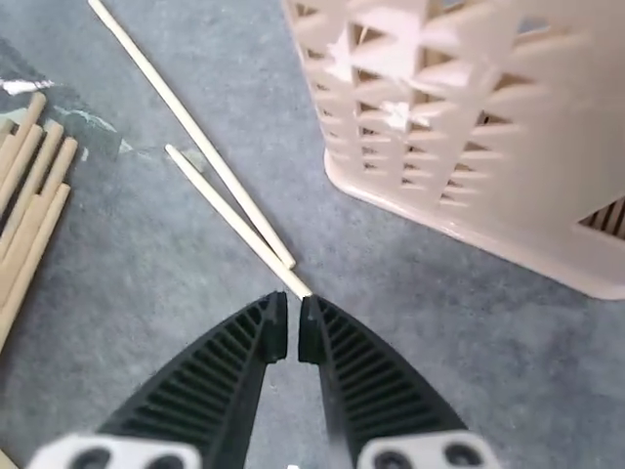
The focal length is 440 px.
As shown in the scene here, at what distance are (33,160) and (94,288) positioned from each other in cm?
8.1

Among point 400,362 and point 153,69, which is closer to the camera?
point 400,362

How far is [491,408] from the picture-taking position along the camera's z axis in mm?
178

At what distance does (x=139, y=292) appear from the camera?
0.208m

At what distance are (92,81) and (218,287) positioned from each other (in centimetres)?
13.7

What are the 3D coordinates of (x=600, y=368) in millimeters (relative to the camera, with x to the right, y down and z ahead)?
(111, 53, 176)

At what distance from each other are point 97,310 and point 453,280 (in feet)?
0.540

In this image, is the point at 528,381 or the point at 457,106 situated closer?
the point at 457,106

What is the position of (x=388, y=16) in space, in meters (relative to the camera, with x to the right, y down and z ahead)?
(0.013, -0.042, 0.085)

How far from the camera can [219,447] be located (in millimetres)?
77

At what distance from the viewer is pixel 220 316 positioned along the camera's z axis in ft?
0.658

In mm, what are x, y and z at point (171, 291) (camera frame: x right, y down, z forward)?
(-70, 26, 206)

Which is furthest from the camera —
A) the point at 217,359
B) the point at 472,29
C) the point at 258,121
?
the point at 258,121

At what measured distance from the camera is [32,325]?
8.29 inches

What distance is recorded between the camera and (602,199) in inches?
4.45

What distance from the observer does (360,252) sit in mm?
199

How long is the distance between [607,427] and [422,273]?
0.301 feet

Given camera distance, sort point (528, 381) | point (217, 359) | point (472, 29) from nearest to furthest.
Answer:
point (472, 29)
point (217, 359)
point (528, 381)

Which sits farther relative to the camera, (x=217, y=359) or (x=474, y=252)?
(x=474, y=252)

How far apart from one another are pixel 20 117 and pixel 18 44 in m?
0.049

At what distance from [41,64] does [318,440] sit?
24.7cm

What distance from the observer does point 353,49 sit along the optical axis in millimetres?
101

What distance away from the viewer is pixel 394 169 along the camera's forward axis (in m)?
0.160
